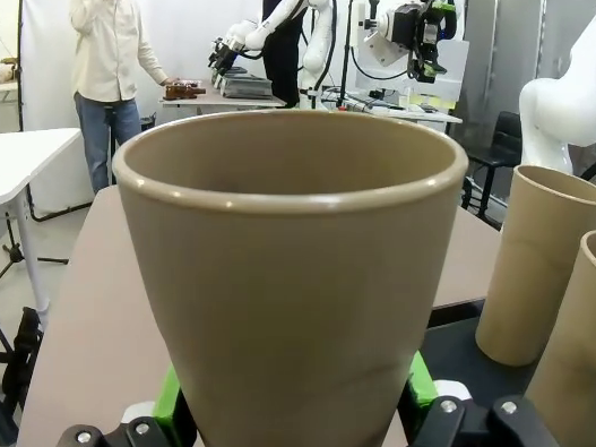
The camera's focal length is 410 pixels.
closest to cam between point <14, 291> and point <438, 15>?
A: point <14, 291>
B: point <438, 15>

B

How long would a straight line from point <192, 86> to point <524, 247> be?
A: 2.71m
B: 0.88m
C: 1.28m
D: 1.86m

D

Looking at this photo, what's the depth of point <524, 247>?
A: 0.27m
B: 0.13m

A

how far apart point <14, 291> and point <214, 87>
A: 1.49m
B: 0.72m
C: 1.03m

A

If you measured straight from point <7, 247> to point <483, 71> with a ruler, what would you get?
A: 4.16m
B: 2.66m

A

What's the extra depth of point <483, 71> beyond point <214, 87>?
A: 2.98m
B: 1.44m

B

